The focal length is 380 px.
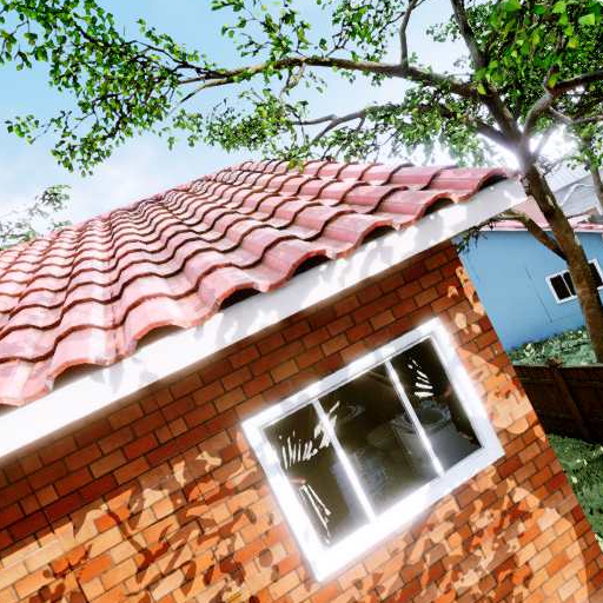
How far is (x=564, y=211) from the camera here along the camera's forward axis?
154 ft

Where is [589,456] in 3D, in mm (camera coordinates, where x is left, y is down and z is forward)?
(-7145, 3886, 9582)

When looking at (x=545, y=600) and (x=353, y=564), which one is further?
(x=545, y=600)

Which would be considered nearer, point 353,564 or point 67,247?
point 353,564

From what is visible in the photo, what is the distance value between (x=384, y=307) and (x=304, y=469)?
157 centimetres

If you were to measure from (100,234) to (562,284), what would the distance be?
19930 millimetres

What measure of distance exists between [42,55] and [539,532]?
389 inches

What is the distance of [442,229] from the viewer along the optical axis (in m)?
2.96

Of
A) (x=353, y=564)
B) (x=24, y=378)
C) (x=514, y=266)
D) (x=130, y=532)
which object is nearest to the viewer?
(x=24, y=378)

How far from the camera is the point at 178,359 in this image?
2.30m

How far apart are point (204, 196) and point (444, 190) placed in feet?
13.2

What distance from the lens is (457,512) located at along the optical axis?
3.30 m

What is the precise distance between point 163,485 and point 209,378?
0.87m

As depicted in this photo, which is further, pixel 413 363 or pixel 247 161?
pixel 247 161

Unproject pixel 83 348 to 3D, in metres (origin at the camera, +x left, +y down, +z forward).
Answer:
(1.33, 0.29, 2.21)

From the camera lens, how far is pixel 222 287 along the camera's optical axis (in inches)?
96.0

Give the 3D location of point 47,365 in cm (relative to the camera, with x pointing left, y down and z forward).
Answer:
(165, 42, 233)

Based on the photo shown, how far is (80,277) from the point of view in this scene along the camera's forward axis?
3537mm

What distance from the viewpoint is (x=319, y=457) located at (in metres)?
3.18

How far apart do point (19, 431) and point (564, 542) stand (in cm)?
459

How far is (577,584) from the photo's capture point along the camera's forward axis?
11.5ft

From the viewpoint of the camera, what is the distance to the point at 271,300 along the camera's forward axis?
2.52m

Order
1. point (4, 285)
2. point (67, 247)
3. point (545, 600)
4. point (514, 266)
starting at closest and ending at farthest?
point (545, 600), point (4, 285), point (67, 247), point (514, 266)
